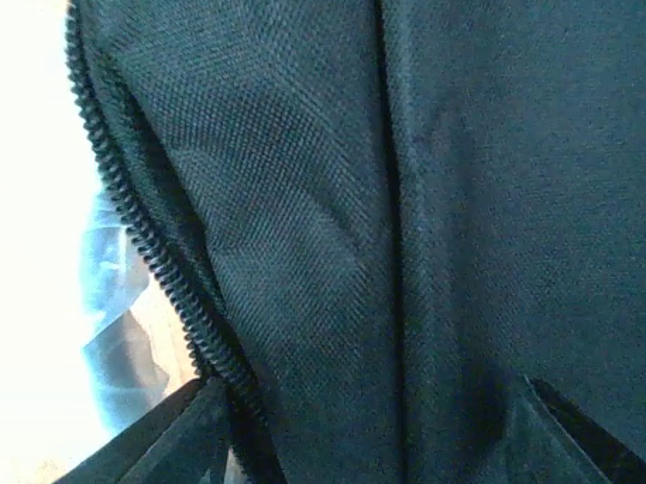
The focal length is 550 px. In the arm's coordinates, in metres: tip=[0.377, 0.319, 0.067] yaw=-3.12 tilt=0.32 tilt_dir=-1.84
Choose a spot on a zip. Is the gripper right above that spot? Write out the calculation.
Zip: at (213, 356)
Where the gripper would land: (366, 406)
Error right in the picture ≈ -0.025 m
Error up in the picture ≈ 0.013 m
Picture right, in the arm's axes = (cos(yaw), sin(yaw)) = (cos(-3.12), sin(-3.12)) = (-1.000, -0.022)
Picture up, in the arm's axes = (-sin(yaw), cos(yaw)) = (0.022, -1.000)
Move = error right × picture right + error up × picture up = -0.025 × (-1.000, -0.022) + 0.013 × (0.022, -1.000) = (0.025, -0.012) m
Goal = tip + move = (0.377, 0.319) + (0.025, -0.012) = (0.402, 0.307) m
Distance to move = √(0.025² + (-0.012)²) = 0.028 m
Lined up (within 0.02 m)? 0.028 ≥ 0.02, so no
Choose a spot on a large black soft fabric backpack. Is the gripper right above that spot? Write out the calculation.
Large black soft fabric backpack: at (452, 144)
Where the gripper would land: (366, 406)
Error right in the picture ≈ 0.014 m
Error up in the picture ≈ 0.045 m
Picture right, in the arm's axes = (cos(yaw), sin(yaw)) = (cos(-3.12), sin(-3.12)) = (-1.000, -0.022)
Picture up, in the arm's axes = (-sin(yaw), cos(yaw)) = (0.022, -1.000)
Move = error right × picture right + error up × picture up = 0.014 × (-1.000, -0.022) + 0.045 × (0.022, -1.000) = (-0.013, -0.045) m
Goal = tip + move = (0.377, 0.319) + (-0.013, -0.045) = (0.364, 0.274) m
Distance to move = √((-0.013)² + (-0.045)²) = 0.047 m
Lined up (within 0.02 m)? 0.047 ≥ 0.02, so no
